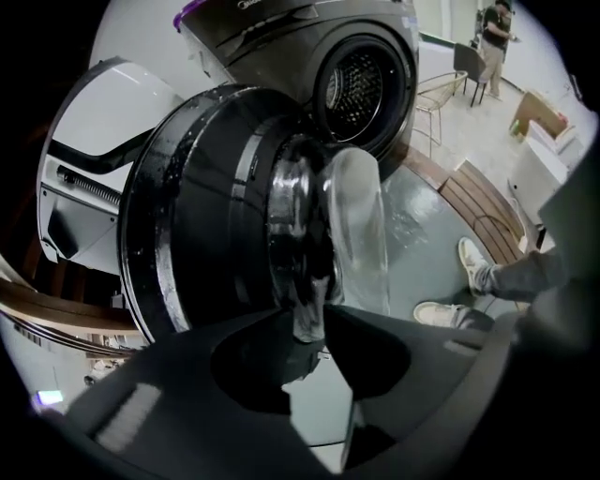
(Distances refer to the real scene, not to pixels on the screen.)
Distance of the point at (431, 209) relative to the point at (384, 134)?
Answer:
Just about 430 mm.
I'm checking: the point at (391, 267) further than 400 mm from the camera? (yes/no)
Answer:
yes
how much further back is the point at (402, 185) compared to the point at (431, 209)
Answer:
Roughly 87 mm.
